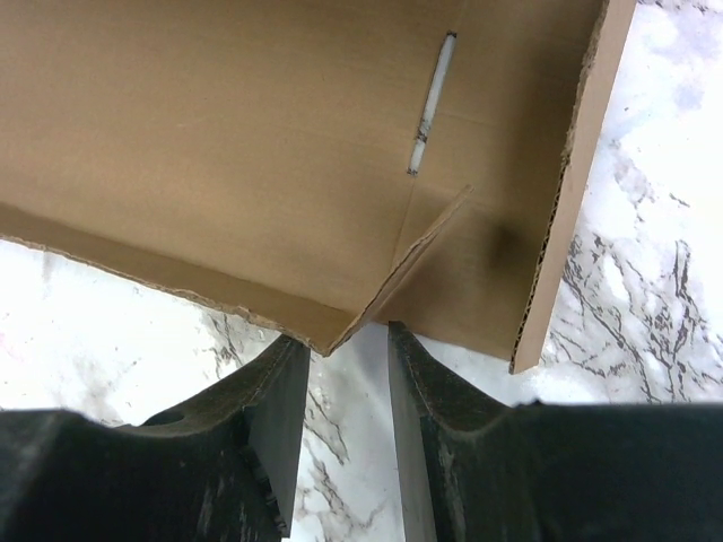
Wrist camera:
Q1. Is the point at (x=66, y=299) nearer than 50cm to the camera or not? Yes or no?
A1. Yes

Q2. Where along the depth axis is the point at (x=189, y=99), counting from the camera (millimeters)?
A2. Approx. 188mm

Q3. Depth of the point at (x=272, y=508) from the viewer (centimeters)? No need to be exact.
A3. Approx. 9cm

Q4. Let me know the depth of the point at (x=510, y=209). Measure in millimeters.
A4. Approx. 167mm

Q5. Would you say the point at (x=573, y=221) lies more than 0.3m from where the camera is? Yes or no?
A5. No

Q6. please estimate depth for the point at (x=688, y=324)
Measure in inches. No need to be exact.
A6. Approx. 6in

